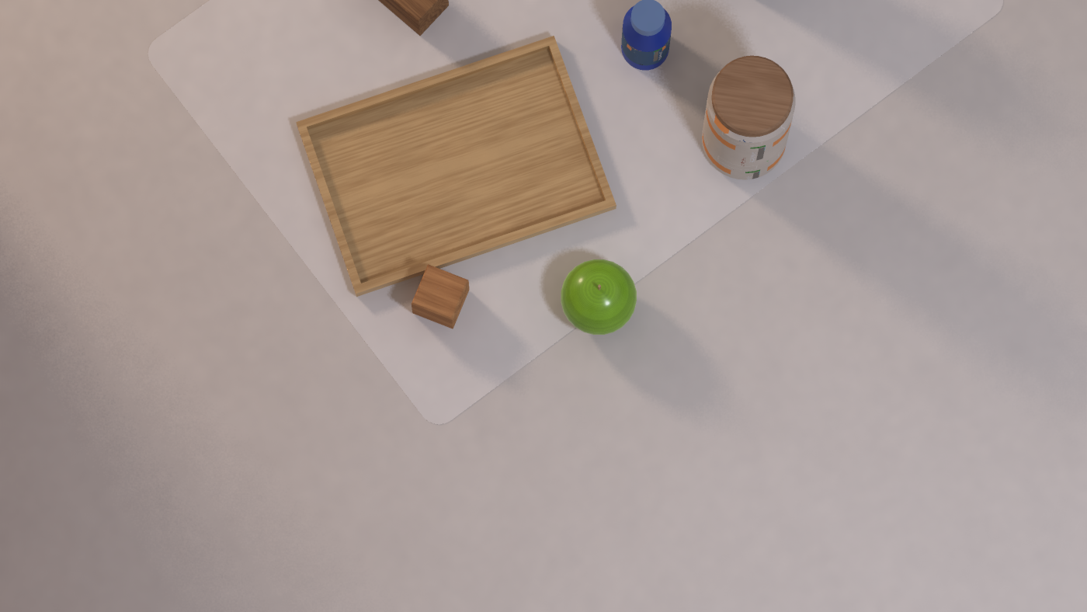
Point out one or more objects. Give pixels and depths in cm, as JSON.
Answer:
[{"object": "block", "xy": [440, 296], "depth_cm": 322.5}, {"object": "bottle", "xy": [646, 35], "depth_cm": 323.5}]

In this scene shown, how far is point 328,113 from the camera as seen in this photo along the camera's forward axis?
10.798 feet

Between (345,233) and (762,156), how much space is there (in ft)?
1.247

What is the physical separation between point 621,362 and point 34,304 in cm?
52.6

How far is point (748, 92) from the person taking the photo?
315.6 centimetres

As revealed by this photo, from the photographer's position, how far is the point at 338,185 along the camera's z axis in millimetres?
3285

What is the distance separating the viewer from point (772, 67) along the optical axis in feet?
10.371

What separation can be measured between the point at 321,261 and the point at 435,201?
0.116 metres

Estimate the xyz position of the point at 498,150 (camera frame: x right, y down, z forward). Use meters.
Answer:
(-0.040, -0.140, 3.293)

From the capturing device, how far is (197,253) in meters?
3.274

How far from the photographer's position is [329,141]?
3.295 meters

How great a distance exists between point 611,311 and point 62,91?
543 millimetres

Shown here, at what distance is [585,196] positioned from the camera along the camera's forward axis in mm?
3283

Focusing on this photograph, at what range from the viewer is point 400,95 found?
10.811 feet

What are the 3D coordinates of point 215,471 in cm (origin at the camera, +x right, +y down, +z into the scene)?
(-28.9, 14.6, 322.8)
